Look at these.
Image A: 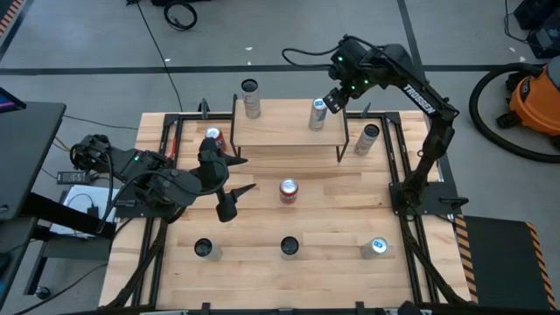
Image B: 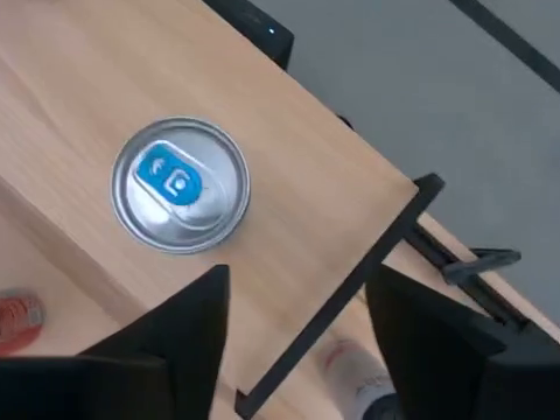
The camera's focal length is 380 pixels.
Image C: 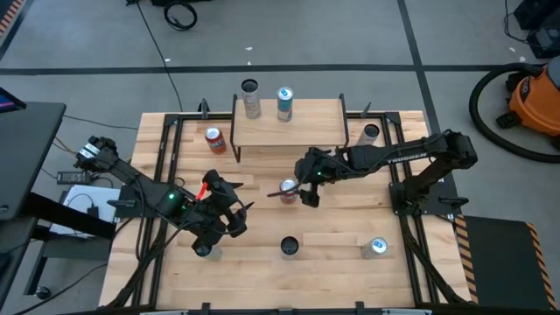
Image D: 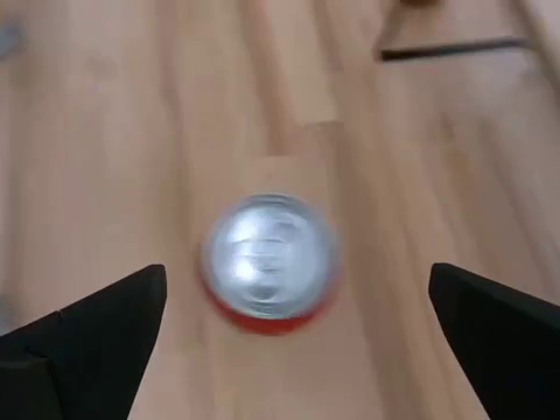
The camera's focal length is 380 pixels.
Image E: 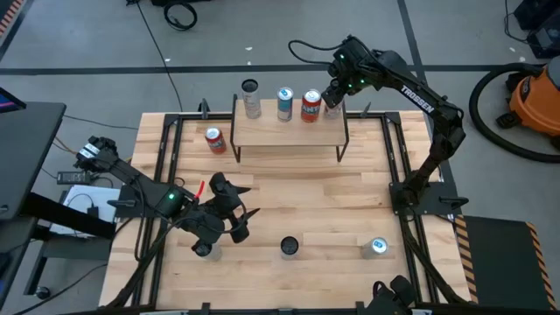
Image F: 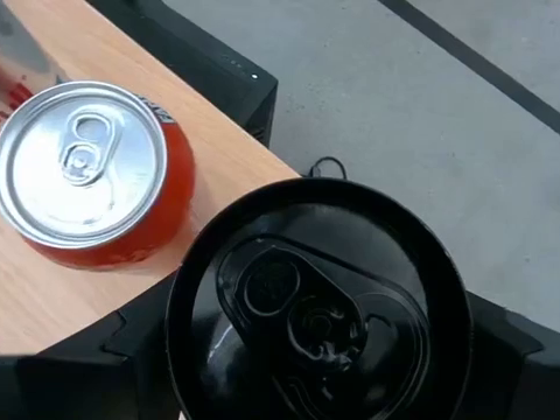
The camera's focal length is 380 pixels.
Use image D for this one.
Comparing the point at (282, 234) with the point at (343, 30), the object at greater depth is the point at (343, 30).
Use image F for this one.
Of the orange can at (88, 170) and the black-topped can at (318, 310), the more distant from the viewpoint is the orange can.
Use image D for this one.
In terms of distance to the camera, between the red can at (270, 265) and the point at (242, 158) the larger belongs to the point at (242, 158).
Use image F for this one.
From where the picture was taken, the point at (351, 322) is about 7.2 centimetres away.
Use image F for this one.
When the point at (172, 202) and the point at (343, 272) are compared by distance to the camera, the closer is the point at (343, 272).
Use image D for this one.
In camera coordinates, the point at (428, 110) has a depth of 33.8 centimetres.
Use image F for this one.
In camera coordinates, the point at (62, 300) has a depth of 22.2 centimetres.
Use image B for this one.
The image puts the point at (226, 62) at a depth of 28.6 centimetres.
